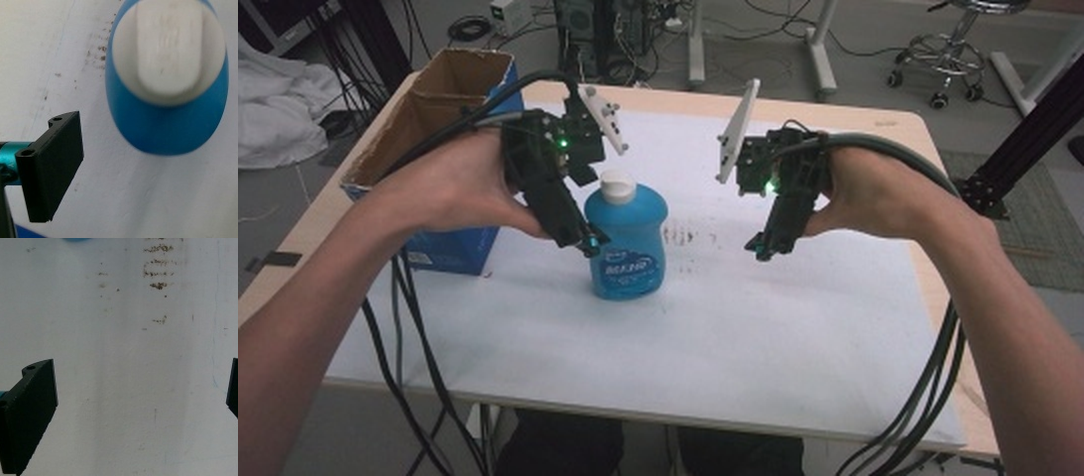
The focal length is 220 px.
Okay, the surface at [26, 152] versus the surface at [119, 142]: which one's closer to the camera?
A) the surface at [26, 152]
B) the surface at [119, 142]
A
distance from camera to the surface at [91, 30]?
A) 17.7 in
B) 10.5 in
B
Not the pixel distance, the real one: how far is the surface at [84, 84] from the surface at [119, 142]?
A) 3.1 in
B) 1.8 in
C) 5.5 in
A
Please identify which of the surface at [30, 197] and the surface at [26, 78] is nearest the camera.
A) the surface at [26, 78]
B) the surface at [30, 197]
B
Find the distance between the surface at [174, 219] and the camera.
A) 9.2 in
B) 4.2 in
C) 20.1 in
A
